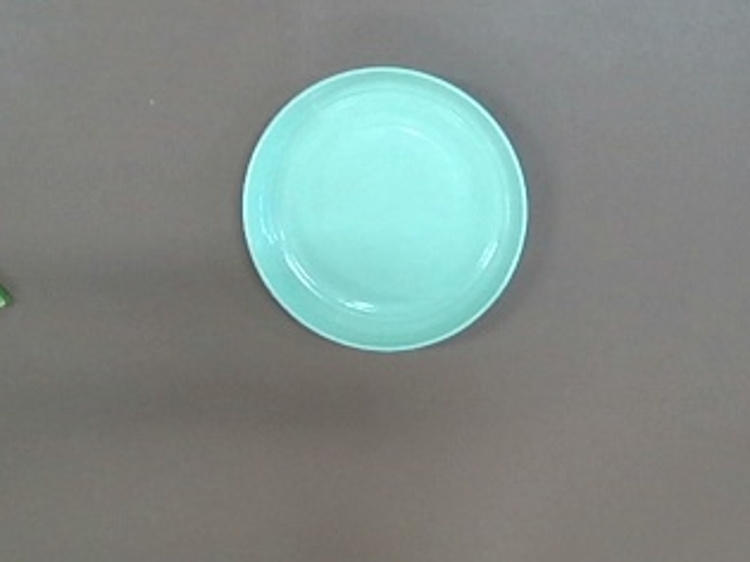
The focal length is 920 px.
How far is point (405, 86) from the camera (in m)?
0.64
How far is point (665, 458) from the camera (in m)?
0.70
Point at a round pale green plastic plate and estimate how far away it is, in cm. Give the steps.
Pixel: (382, 189)
Edge pixels: (384, 67), (384, 351)
Span in pixels = 351 - 67 = 284 px
Actual span: about 19.9 cm
Depth = focal length * actual span / span in pixels = 920 * 19.9 / 284 = 64.5 cm
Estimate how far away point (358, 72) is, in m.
0.62
